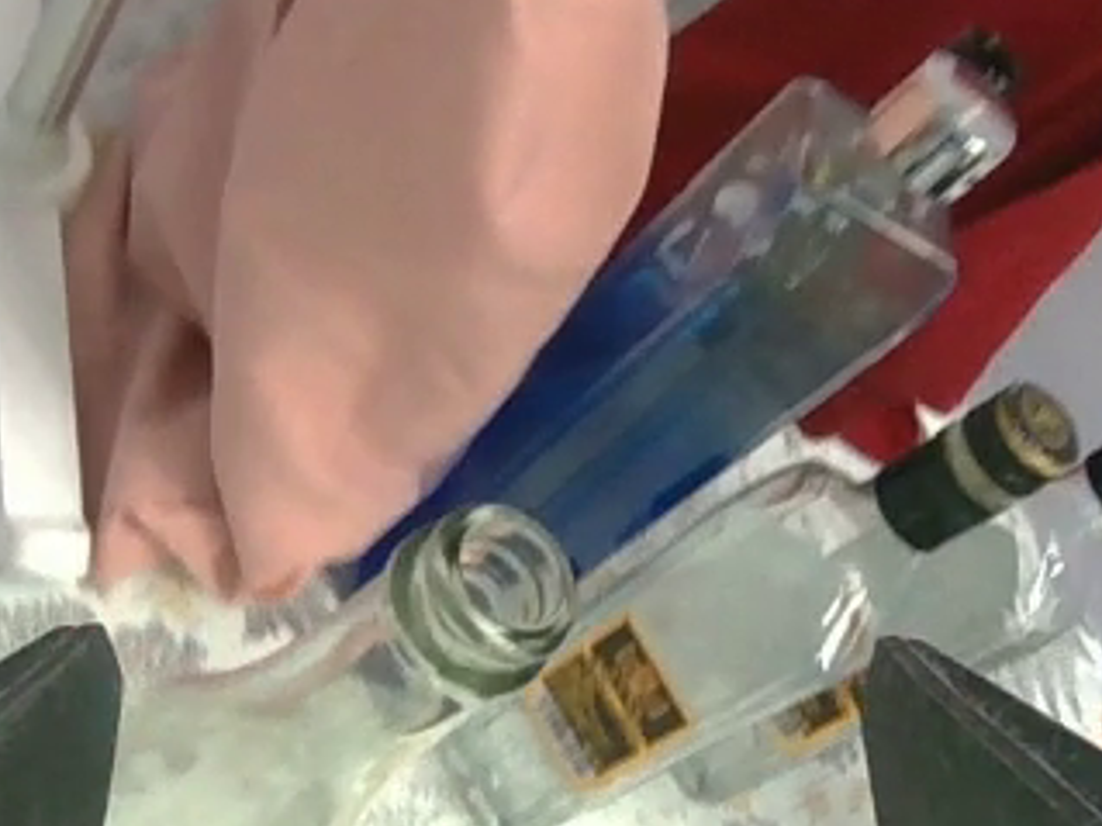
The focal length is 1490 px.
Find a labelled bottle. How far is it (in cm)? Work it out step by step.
Position in the image: (741, 616)
Opposite edges: (711, 508), (807, 688)
Size in the image = √((807 − 711)² + (688 − 508)²) = 204 px
True size ≈ 6.3 cm
Distance from the camera = focal length × true size / size in the image = 1490 × 6.3 / 204 = 46.0 cm
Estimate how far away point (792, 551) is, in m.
0.448
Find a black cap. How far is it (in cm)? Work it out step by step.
Position in the image: (1003, 451)
Opposite edges: (886, 518), (1065, 413)
Size in the image = √((1065 − 886)² + (518 − 413)²) = 208 px
True size ≈ 5.7 cm
Distance from the camera = focal length × true size / size in the image = 1490 × 5.7 / 208 = 40.8 cm
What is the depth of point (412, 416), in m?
0.491
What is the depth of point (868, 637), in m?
0.441
